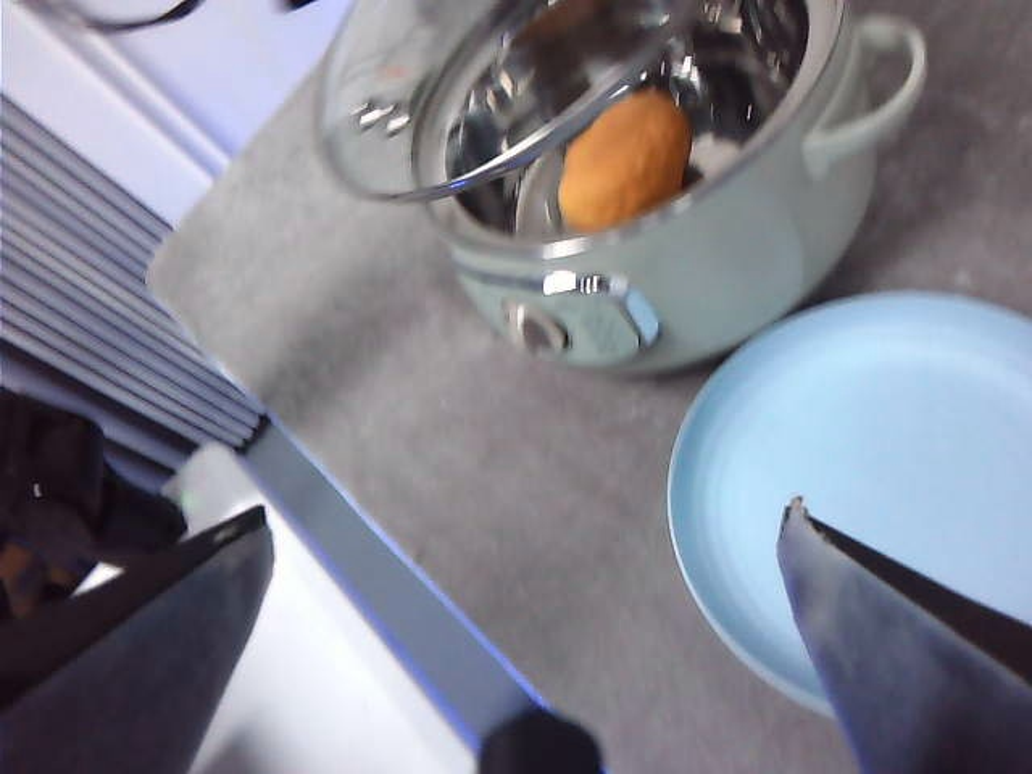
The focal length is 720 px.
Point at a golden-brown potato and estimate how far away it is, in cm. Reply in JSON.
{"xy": [628, 158], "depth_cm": 39.2}
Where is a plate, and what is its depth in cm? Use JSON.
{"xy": [873, 466], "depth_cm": 35.6}
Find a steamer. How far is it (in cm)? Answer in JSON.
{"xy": [708, 241], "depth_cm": 33.5}
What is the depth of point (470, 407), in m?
0.50
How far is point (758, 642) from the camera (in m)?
0.34
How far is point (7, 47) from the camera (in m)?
1.14
